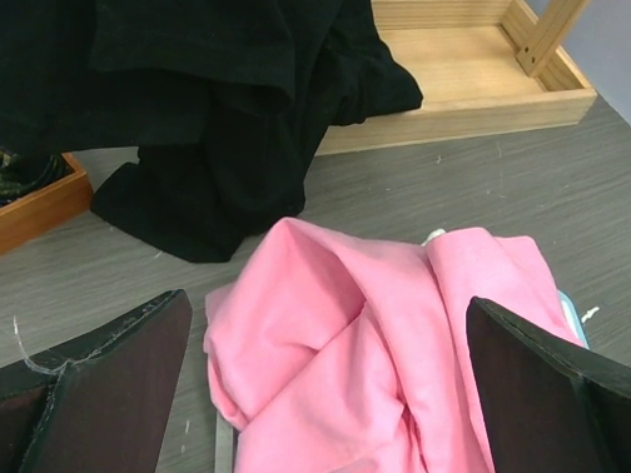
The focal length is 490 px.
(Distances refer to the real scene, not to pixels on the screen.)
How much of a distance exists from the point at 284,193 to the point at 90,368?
0.359 m

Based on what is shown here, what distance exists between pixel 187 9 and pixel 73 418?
233mm

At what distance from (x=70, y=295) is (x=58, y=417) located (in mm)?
411

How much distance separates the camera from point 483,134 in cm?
64.2

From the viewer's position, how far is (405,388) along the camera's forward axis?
0.285 metres

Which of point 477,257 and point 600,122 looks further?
point 600,122

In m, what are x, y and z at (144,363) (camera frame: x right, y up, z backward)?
(-0.040, -0.030, -0.115)

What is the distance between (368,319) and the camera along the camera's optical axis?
0.965 feet

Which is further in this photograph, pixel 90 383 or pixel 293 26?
pixel 293 26

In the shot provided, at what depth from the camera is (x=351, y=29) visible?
53.1 centimetres

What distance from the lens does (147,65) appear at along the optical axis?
0.269 m

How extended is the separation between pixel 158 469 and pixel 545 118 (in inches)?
24.23

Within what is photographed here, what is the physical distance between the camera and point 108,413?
9.7cm

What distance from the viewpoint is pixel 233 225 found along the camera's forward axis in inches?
18.22

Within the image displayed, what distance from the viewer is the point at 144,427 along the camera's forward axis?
116 millimetres

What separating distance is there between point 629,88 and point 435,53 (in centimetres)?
32.1

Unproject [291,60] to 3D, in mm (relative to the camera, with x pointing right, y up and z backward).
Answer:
(-15, 108, -306)

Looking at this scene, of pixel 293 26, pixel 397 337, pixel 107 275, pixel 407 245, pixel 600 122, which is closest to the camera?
pixel 397 337

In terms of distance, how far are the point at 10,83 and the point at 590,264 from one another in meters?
0.564

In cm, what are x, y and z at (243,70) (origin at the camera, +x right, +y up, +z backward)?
(-4.2, 9.8, -29.4)

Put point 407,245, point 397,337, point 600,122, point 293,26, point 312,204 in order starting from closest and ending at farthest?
point 397,337 → point 407,245 → point 293,26 → point 312,204 → point 600,122

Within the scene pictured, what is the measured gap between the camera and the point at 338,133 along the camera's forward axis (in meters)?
0.561

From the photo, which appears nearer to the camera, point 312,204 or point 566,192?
point 312,204
